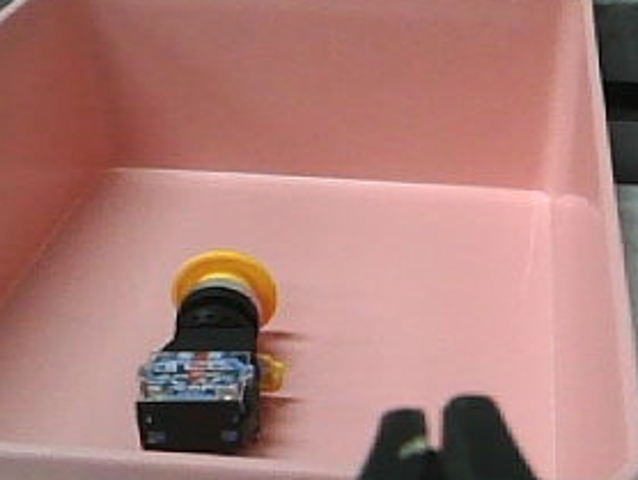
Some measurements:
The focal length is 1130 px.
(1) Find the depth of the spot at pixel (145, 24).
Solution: 20.3 in.
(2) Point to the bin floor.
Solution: (393, 276)
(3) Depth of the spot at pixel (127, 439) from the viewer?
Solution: 15.2 in.
